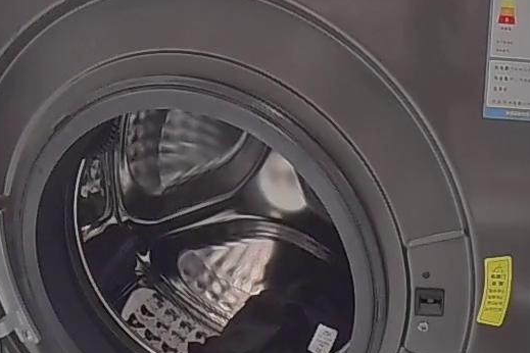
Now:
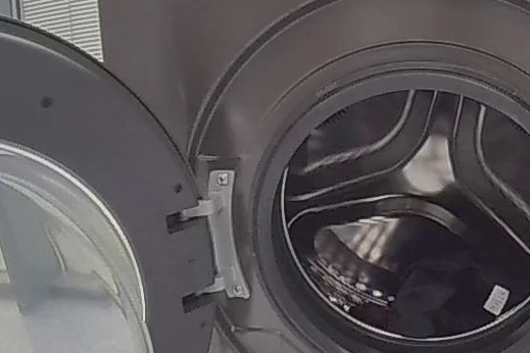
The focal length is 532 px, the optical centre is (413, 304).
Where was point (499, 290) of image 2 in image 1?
[325, 329]
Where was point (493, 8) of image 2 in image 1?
[219, 2]
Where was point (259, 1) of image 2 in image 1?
out of view
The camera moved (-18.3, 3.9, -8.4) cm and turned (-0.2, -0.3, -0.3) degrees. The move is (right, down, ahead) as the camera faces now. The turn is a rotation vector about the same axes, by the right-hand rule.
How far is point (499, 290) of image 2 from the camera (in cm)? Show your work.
Match in image 1: (325, 329)
Lens distortion: small
Corrected for the turn = (325, 329) rotated by (0.2, 0.3, 0.3) degrees = (328, 327)
Parallax in x = 328 − 499 = -171 px
Pixels from centre = 328 − 413 = -85 px
Depth = (focal length × move right − pixels from centre × move ahead) / parallax = (532 × (-18.3) − (-85) × (-8.4)) / (-171) = (-9735.6 − 714) / (-171) = -10449.6 / (-171) = 61.1 cm
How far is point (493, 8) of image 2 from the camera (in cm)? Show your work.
Match in image 1: (219, 2)
Lens distortion: too large to triangulate
Depth ≈ 38.3 cm
